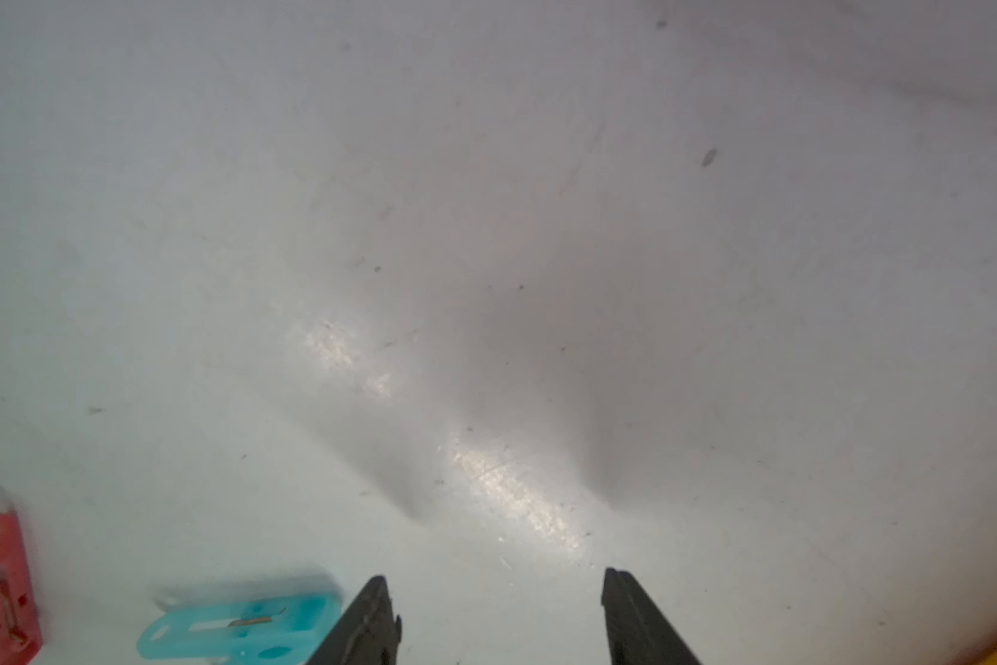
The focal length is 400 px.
How far is the teal clothespin near (x=267, y=633) from the end effector fingertips?
A: 2 cm
B: 7 cm
C: 3 cm
D: 1 cm
B
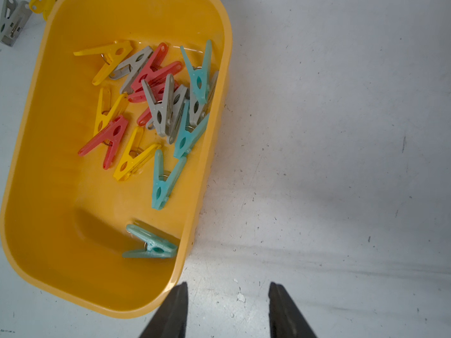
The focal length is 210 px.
How far is the grey clip near (x=16, y=12) from the end effector fingertips?
A: 21 cm
B: 40 cm
B
